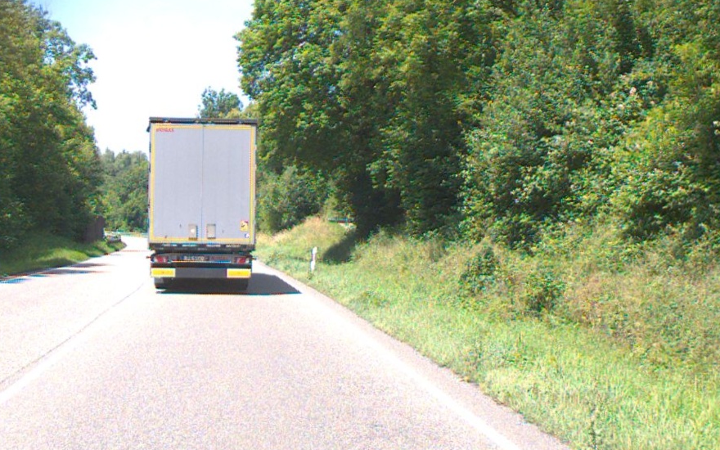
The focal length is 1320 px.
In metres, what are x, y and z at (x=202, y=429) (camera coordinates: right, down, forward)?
(-1.23, 1.52, 10.25)

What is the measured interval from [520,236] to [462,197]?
5.69 metres

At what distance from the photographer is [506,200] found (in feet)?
109

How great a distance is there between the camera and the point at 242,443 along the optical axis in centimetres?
969

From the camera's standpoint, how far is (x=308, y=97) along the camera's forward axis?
2186 inches

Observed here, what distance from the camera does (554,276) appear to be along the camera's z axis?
80.0 ft

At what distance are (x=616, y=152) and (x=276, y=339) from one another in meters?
10.4

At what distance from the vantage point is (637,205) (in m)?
23.1

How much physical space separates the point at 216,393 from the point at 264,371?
2.36 metres

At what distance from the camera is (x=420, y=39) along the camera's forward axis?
3575 centimetres

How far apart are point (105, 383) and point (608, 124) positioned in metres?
16.5

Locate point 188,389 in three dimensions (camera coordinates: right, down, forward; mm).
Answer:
(-1676, 1530, 12854)

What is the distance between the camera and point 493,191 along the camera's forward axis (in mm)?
33079

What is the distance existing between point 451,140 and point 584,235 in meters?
16.8

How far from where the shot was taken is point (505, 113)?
3079cm

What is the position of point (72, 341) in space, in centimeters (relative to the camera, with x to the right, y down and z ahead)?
(-395, 153, 1792)

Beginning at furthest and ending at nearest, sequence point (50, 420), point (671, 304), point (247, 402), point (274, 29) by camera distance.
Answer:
point (274, 29), point (671, 304), point (247, 402), point (50, 420)

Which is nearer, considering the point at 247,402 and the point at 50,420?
the point at 50,420

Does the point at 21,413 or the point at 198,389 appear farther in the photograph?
the point at 198,389

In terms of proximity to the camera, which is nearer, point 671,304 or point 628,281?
point 671,304

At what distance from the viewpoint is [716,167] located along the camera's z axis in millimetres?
21423

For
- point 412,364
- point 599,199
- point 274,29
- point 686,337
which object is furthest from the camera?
point 274,29

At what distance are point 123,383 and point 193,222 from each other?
17.3 metres
